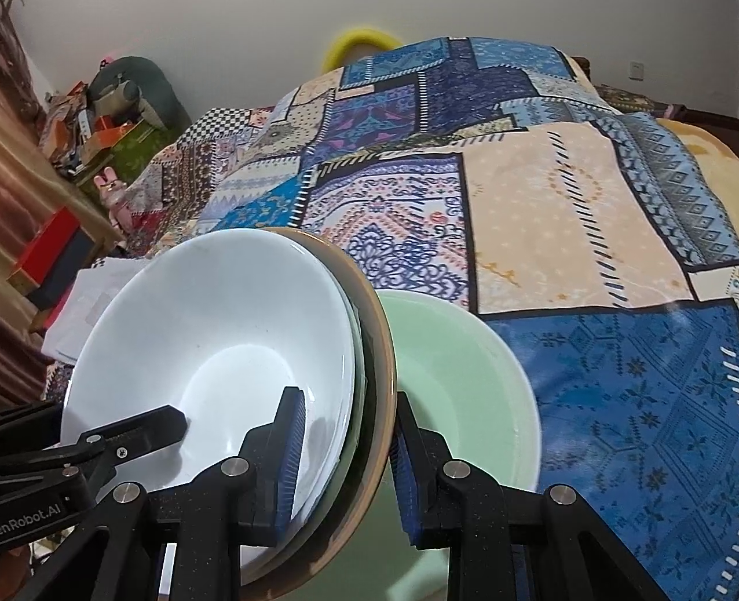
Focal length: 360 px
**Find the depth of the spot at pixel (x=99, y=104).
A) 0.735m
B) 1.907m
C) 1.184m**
C

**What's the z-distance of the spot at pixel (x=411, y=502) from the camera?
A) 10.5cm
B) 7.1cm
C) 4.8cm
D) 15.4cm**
B

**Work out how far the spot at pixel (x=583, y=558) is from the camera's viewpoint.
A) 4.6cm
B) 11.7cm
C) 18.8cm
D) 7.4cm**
A

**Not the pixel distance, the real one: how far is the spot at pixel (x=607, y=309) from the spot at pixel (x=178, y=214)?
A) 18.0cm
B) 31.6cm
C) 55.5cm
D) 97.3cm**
D

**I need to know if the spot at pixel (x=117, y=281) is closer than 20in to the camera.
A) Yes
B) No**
B

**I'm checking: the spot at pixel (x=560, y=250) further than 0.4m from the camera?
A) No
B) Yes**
A

